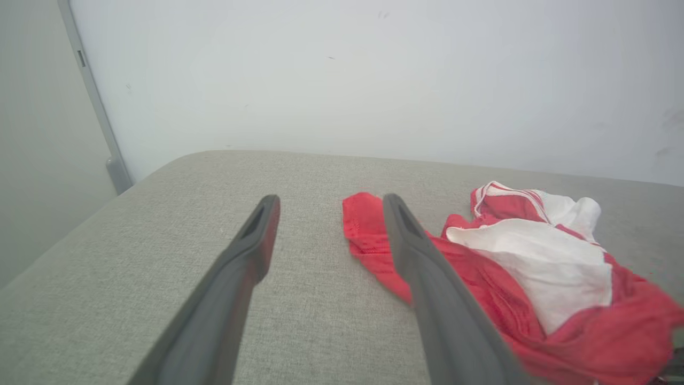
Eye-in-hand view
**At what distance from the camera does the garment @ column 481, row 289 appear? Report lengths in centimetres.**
21.3 centimetres

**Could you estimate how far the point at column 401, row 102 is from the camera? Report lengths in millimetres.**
608 millimetres

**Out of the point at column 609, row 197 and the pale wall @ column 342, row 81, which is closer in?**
The point at column 609, row 197

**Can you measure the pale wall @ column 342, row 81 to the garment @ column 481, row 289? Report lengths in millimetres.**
511 millimetres

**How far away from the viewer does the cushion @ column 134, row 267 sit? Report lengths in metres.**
0.252 metres

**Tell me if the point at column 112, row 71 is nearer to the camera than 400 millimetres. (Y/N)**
N

